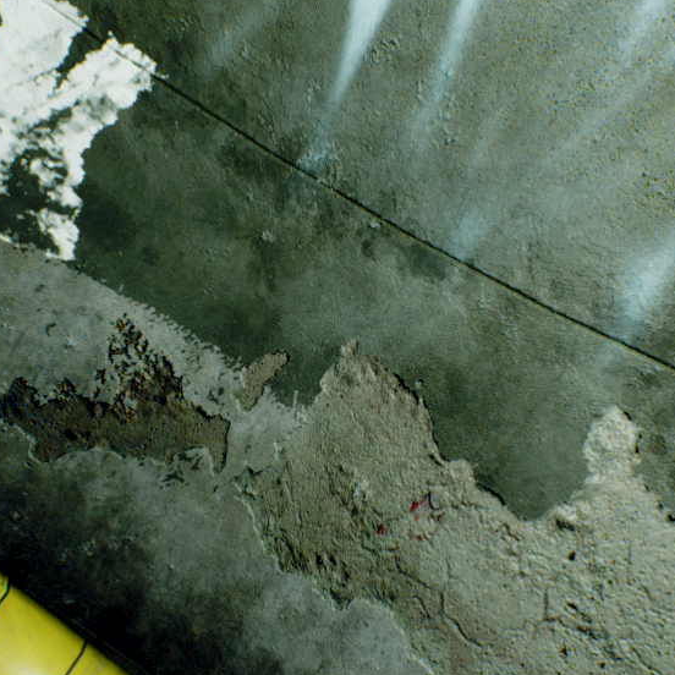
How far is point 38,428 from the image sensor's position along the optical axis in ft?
6.14

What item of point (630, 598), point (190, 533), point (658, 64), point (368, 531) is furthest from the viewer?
point (190, 533)

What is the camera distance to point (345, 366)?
1807 millimetres

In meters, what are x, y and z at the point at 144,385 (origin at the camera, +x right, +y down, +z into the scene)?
(-0.95, 0.24, 1.89)

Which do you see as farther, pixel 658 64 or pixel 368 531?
pixel 368 531

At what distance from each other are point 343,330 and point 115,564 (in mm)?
1668

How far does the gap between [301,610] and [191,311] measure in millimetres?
1500

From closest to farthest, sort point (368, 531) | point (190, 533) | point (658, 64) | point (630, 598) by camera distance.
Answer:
point (658, 64) < point (630, 598) < point (368, 531) < point (190, 533)

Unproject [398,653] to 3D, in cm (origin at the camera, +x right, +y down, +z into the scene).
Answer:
(26, 135, 169)

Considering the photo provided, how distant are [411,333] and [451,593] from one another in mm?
1090

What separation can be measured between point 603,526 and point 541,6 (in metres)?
1.79

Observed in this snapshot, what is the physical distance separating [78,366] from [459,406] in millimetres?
1783

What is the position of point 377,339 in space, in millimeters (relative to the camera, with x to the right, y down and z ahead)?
(176, 8, 1769)

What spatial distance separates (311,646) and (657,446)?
5.48 feet

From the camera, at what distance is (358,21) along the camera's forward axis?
144 cm

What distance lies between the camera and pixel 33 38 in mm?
1525

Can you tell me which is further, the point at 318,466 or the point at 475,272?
the point at 318,466

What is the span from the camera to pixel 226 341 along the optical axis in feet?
6.07

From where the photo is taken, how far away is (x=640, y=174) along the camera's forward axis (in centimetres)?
135

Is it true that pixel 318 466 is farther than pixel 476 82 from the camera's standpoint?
Yes

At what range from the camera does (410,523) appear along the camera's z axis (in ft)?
5.70

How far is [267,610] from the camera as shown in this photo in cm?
186

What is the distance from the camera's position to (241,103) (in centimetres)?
163
